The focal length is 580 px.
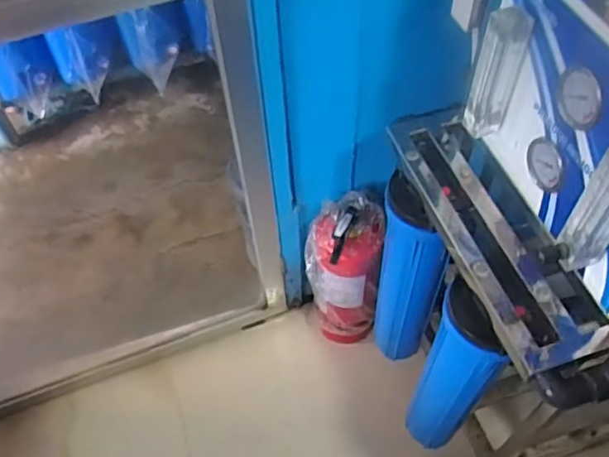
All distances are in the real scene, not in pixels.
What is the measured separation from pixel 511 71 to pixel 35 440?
3.989 ft

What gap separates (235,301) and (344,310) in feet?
1.576

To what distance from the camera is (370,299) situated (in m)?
1.240

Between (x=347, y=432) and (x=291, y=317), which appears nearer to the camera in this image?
(x=347, y=432)

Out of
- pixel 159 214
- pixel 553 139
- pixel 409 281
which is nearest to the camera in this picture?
pixel 553 139

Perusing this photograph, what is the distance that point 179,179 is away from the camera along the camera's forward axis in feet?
5.807

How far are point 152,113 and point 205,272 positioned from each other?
1.949 ft

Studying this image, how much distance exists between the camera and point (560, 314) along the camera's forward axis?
0.706 metres

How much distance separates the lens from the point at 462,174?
31.53 inches

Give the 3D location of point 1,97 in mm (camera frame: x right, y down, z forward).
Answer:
(-868, -375, 1666)

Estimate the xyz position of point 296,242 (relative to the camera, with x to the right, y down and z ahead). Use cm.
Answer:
(-1.7, 3.0, 122.8)

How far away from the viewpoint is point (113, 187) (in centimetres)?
176.4

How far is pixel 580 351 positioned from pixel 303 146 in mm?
553

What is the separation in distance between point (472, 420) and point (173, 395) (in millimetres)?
666

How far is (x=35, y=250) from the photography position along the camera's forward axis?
5.445 feet

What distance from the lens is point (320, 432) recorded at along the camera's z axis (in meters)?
1.293

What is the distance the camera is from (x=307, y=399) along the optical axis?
1.336 m

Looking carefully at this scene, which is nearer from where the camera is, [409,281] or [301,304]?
[409,281]

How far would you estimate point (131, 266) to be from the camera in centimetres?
159.0

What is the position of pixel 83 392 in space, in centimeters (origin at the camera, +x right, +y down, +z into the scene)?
(-50.4, 37.6, 133.3)

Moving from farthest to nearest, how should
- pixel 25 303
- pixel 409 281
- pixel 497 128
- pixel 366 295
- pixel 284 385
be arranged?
1. pixel 25 303
2. pixel 284 385
3. pixel 366 295
4. pixel 409 281
5. pixel 497 128

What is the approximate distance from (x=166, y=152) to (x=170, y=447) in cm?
90.1
